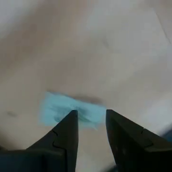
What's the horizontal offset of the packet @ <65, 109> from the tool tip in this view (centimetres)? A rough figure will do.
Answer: 2 centimetres left.
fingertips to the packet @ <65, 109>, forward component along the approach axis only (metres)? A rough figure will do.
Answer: About 0.04 metres along the axis.
